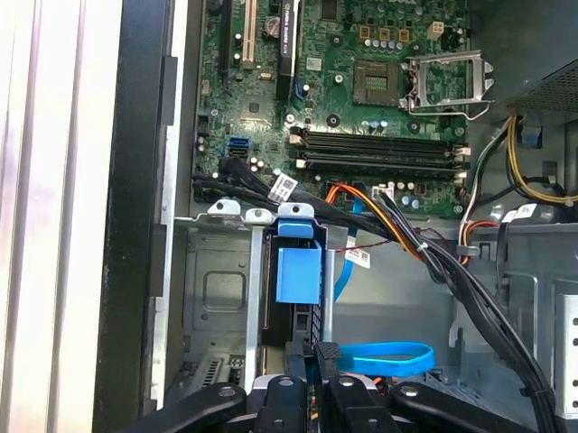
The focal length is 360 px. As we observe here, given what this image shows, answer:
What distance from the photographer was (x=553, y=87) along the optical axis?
262mm

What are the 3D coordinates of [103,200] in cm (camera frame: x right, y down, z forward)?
(-16.6, -1.9, 32.0)

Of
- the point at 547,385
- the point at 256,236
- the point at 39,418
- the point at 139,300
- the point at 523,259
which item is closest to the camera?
the point at 139,300

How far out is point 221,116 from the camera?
1.025 ft

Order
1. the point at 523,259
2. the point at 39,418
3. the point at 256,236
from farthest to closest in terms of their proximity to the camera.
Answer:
the point at 39,418 > the point at 523,259 > the point at 256,236

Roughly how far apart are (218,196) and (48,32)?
226 mm

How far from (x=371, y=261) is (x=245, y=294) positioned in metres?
0.121

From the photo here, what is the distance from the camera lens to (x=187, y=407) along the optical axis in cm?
9.9

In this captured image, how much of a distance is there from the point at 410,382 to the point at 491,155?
0.960 feet

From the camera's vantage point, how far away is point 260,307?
17.4 centimetres

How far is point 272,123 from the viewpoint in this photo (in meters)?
0.316

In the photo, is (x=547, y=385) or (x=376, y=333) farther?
(x=376, y=333)

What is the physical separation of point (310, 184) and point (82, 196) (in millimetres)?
204

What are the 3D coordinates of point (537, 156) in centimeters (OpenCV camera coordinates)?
(24.3, -6.4, 34.4)

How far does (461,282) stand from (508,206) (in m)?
0.138

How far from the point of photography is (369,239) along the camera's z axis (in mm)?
276

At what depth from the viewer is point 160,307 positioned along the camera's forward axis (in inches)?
6.18

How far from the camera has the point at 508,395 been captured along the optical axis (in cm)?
26.2

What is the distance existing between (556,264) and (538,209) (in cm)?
4.5

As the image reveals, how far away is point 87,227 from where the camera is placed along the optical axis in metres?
0.317

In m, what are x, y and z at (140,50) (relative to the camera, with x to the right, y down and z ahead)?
(-0.064, -0.074, 0.154)

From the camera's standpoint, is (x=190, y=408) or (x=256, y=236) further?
(x=256, y=236)

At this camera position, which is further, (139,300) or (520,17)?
(520,17)
